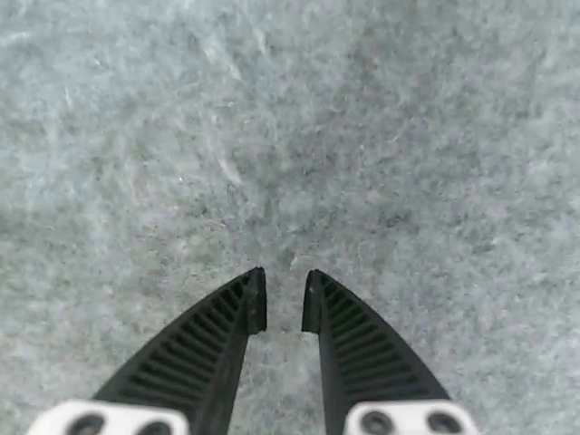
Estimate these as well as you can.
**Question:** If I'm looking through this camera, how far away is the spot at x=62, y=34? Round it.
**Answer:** About 13cm

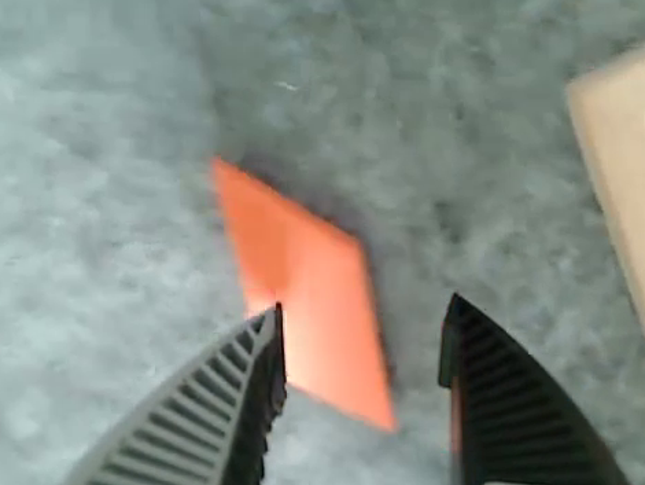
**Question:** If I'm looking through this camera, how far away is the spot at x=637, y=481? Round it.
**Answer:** About 16cm

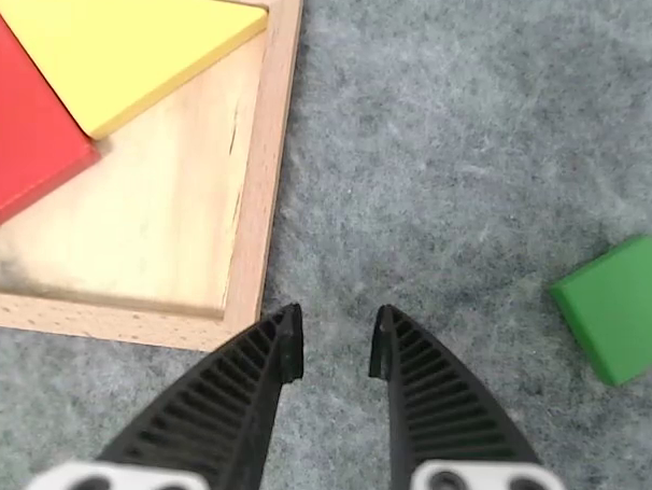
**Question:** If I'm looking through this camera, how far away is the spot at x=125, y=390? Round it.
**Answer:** About 16cm

